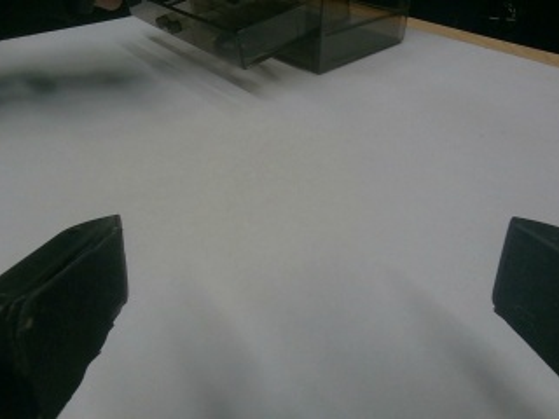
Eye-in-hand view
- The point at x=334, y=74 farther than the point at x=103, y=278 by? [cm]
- 28.5 cm
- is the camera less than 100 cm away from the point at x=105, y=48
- Yep
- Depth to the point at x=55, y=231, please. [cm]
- 21.5 cm
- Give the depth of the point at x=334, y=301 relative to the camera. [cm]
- 17.5 cm
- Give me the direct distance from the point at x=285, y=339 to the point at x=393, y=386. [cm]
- 4.6 cm
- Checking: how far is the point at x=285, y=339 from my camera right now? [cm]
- 16.1 cm
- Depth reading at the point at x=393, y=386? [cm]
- 14.5 cm
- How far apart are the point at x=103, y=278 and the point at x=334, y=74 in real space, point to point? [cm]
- 33.0 cm
